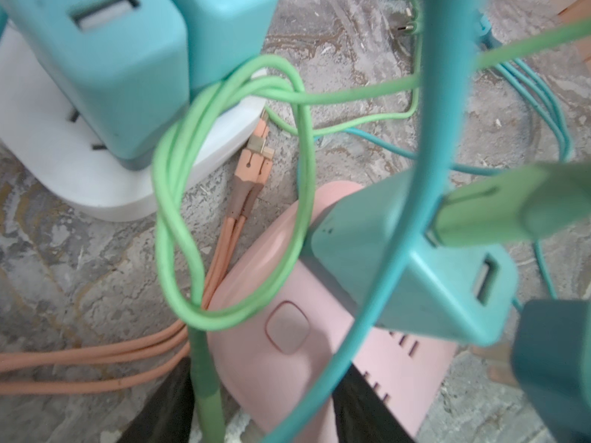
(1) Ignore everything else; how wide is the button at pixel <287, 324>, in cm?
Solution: Roughly 1.6 cm
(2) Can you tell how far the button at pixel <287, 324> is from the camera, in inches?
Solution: Roughly 3.7 in
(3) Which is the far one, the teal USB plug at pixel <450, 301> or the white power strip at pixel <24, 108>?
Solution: The white power strip
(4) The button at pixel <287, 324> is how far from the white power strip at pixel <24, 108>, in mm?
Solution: Roughly 111 mm
